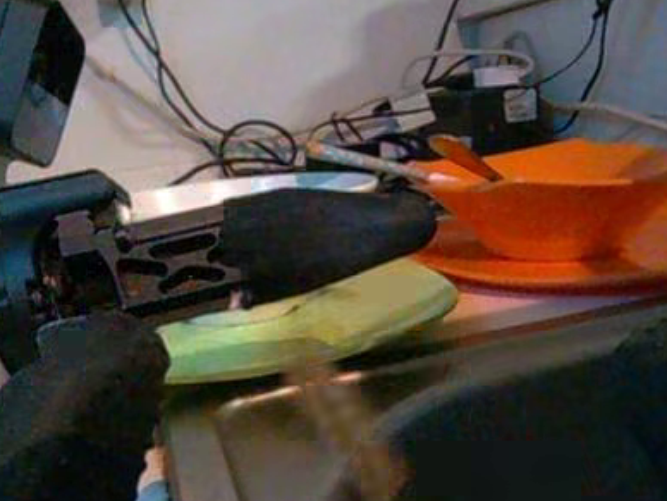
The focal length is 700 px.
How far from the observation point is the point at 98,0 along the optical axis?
813mm

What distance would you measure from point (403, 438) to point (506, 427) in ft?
0.176

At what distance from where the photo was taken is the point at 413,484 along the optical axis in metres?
0.248

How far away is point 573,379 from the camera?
11.50 inches

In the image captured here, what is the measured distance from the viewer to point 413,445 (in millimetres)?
253

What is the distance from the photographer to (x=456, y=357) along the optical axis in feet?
0.980

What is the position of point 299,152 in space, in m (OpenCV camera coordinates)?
(-0.041, -0.123, 0.891)

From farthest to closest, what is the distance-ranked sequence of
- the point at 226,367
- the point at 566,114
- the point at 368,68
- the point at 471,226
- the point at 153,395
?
the point at 368,68
the point at 566,114
the point at 471,226
the point at 226,367
the point at 153,395

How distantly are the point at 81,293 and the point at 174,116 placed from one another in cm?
71.3

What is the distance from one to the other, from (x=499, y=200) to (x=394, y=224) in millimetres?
201

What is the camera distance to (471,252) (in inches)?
17.54

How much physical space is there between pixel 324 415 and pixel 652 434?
174 millimetres

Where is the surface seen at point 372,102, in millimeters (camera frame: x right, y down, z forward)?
(52, -192, 918)

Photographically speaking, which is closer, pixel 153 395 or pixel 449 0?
pixel 153 395

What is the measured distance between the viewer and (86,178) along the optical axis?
0.179m

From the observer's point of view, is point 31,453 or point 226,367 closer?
point 31,453

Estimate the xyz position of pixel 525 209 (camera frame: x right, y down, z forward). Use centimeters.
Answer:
(10.6, -2.3, 38.2)

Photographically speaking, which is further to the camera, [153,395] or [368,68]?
[368,68]

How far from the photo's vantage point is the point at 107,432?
7.9 cm

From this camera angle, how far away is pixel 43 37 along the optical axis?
0.567 feet

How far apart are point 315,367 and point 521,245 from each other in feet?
0.583

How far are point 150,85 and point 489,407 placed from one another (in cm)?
68.3

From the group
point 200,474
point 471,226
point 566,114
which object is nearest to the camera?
point 200,474
